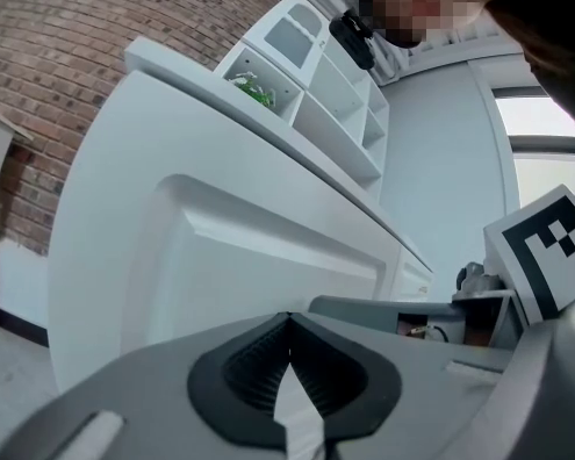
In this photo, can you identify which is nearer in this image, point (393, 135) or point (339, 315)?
point (339, 315)

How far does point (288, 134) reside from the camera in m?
0.12

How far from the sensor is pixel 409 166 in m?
1.18

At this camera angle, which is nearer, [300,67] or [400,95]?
[300,67]

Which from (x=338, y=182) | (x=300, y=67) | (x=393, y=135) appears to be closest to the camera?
(x=338, y=182)

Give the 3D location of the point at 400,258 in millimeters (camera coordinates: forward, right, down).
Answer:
(289, 207, 53)

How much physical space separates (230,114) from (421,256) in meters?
0.53

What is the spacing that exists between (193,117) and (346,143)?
0.90m

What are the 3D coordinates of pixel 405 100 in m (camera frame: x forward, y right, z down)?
(1.313, 1.177, -1.295)

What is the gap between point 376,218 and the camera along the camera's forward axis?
21.4 cm

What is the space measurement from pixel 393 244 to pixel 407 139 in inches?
59.96

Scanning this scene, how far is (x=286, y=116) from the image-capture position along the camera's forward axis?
57.4cm

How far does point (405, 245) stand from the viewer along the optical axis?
1.007 feet

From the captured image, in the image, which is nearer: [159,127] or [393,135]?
[159,127]

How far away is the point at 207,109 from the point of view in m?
0.09

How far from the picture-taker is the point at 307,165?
0.468 ft

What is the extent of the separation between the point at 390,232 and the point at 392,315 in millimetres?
206

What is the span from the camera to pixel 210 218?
117 mm

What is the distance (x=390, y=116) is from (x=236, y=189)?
199.3 cm

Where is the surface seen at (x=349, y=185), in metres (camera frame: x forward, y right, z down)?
(0.167, 0.061, -0.045)

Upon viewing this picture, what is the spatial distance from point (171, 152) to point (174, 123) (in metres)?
0.02

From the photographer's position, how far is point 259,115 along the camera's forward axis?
104 millimetres

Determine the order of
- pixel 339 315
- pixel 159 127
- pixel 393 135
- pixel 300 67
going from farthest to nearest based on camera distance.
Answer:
1. pixel 393 135
2. pixel 300 67
3. pixel 339 315
4. pixel 159 127
